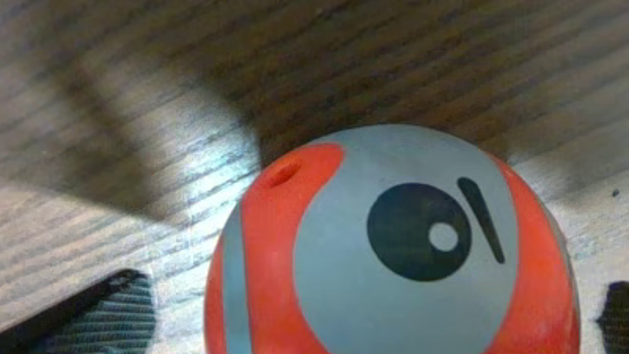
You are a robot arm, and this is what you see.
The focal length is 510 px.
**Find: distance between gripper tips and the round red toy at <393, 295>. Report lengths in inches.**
I'd put it at 1.4 in.

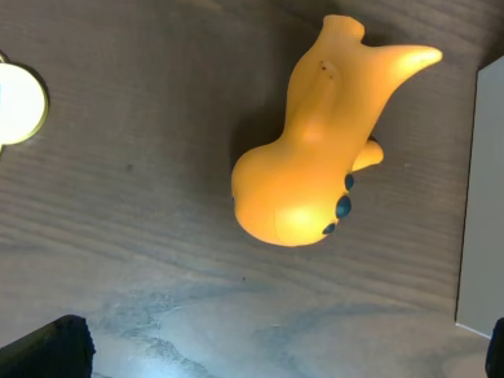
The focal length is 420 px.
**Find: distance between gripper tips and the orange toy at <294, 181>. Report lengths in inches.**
I'd put it at 5.2 in.

